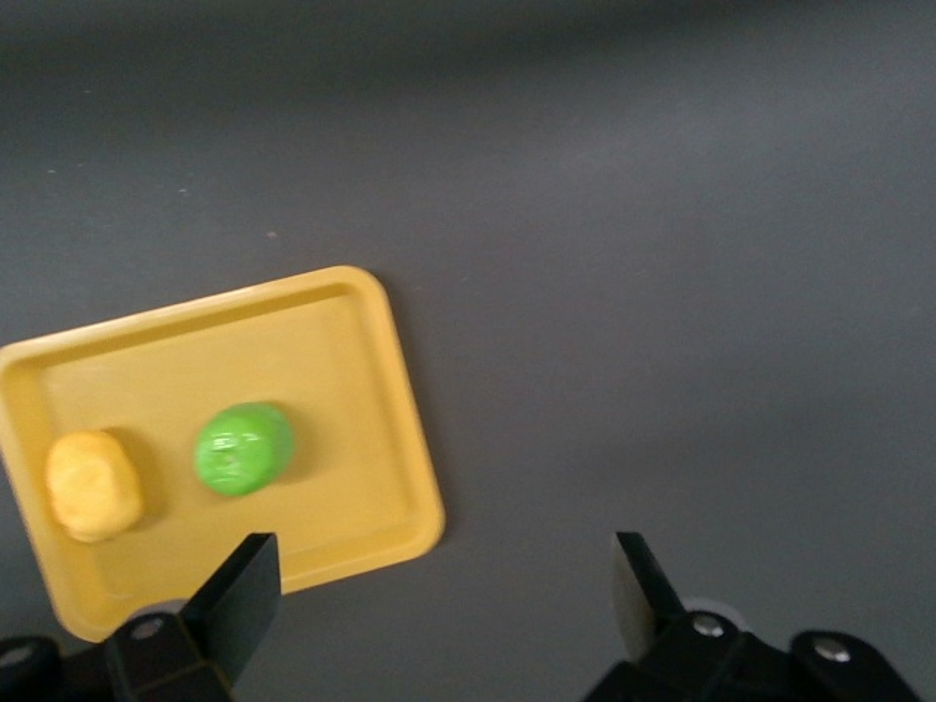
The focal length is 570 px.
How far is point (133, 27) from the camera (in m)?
0.462
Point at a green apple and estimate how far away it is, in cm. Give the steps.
Position in the image: (244, 446)
Endpoints: (207, 485), (280, 411)
Size in the image = √((280 - 207)² + (485 - 411)²) = 104 px
True size ≈ 8.1 cm
Distance = focal length · true size / size in the image = 570 · 8.1 / 104 = 44.4 cm
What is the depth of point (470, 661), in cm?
54.2
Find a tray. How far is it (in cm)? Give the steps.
Position in the image: (307, 342)
Endpoints: (18, 501), (413, 403)
Size in the image = √((413 - 18)² + (501 - 403)²) = 407 px
True size ≈ 33.1 cm
Distance = focal length · true size / size in the image = 570 · 33.1 / 407 = 46.4 cm
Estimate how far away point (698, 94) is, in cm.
52.0
